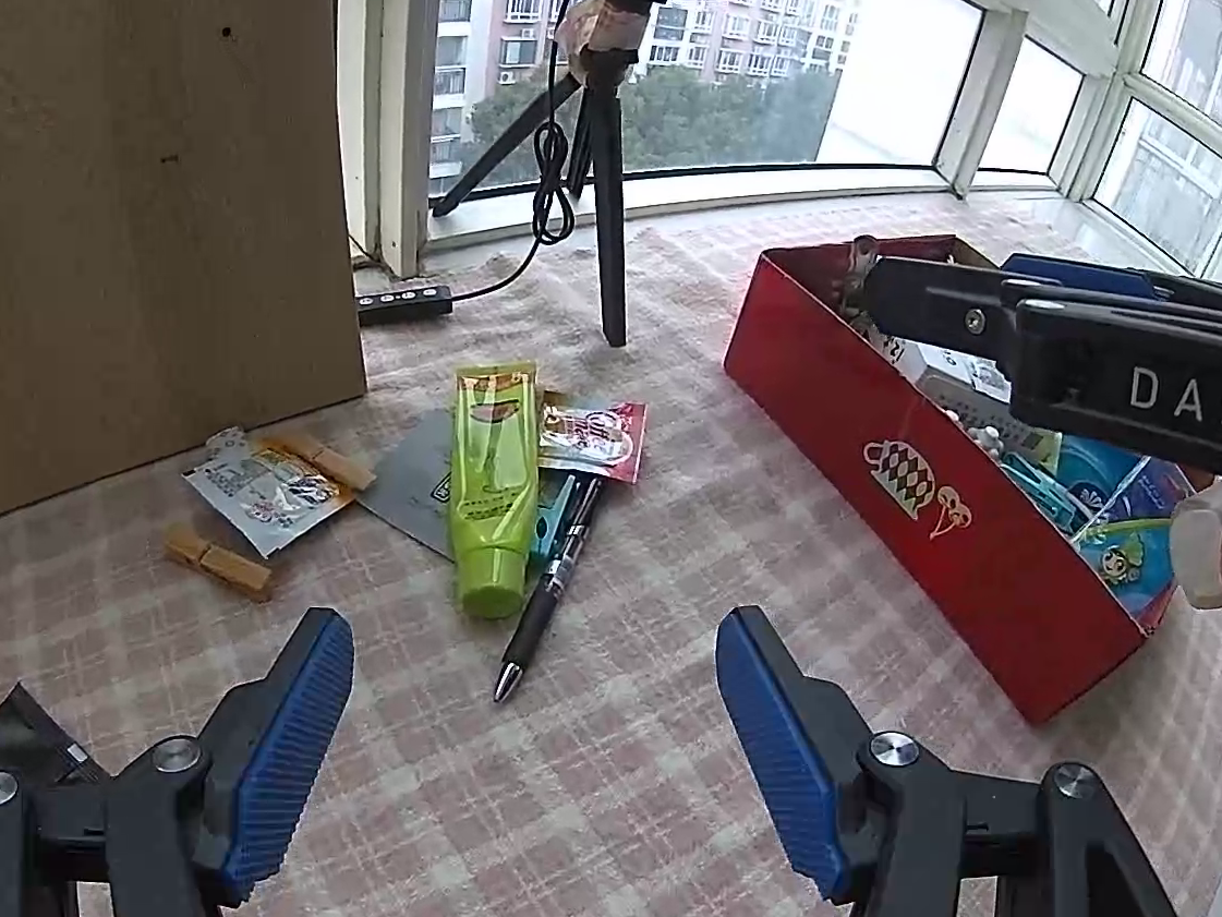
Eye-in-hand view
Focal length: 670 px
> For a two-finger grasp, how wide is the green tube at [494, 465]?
Roughly 0.040m.
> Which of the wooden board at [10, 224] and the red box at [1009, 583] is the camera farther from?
It would be the red box.
